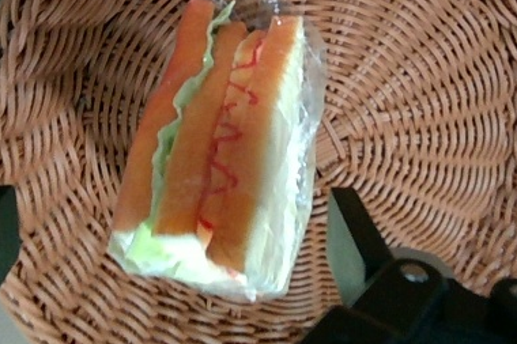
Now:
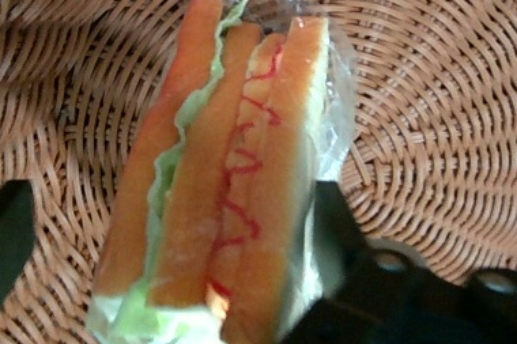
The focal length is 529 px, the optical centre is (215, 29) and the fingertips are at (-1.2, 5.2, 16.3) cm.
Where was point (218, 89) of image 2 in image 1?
[209, 76]
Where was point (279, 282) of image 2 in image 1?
[251, 217]
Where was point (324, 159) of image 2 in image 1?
[296, 132]
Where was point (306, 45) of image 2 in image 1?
[283, 39]
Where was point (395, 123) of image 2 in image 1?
[365, 104]
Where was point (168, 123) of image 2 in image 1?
[168, 104]
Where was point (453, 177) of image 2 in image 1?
[417, 151]
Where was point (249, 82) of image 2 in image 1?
[235, 70]
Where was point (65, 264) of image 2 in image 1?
[86, 230]
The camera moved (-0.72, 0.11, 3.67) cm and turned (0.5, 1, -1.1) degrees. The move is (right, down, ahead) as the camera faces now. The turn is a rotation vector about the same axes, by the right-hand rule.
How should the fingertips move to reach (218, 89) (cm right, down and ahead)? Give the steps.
Match in image 1: (209, 76)
Lens distortion: small
With the camera's turn undone = (209, 76) rotated by (-0.5, -1, 1.1) degrees = (199, 80)
Disparity in x = 199 − 218 = -19 px
Pixels from centre = 199 − 215 = -16 px
Depth = (focal length × move right − pixels from centre × move ahead) / disparity = (529 × (-0.72) − (-16) × 3.67) / (-19) = (-380.88 − (-58.72)) / (-19) = -322.16 / (-19) = 17.0 cm
Right of the camera = (x − centre x) × depth / focal length = (218 − 215) × 17.0 / 529 = 0.1 cm
Down from the camera = (y − centre y) × depth / focal length = (89 − 29) × 17.0 / 529 = 1.9 cm
From the fingertips = (right, down, depth) − fingertips = (0.1, 1.9, 17.0) − (-1.2, 5.2, 16.3) = (1.3, -3.3, 0.7) cm
Between the fingers? no
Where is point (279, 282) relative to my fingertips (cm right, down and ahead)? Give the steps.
Match in image 1: (251, 217)
Lens distortion: small
With the camera's turn undone = (251, 217) rotated by (-0.5, -1, 1.1) degrees = (238, 223)
Disparity in y = 223 − 282 = -59 px
Pixels from centre = 223 − 29 = 194 px
Depth = (focal length × move down − pixels from centre × move ahead) / disparity = (529 × 0.11 − 194 × 3.67) / (-59) = (58.19 − 711.98) / (-59) = -653.79 / (-59) = 11.1 cm
Right of the camera = (x − centre x) × depth / focal length = (279 − 215) × 11.1 / 529 = 1.3 cm
Down from the camera = (y − centre y) × depth / focal length = (282 − 29) × 11.1 / 529 = 5.3 cm
From the fingertips = (right, down, depth) − fingertips = (1.3, 5.3, 11.1) − (-1.2, 5.2, 16.3) = (2.5, 0.1, -5.2) cm
Between the fingers? no
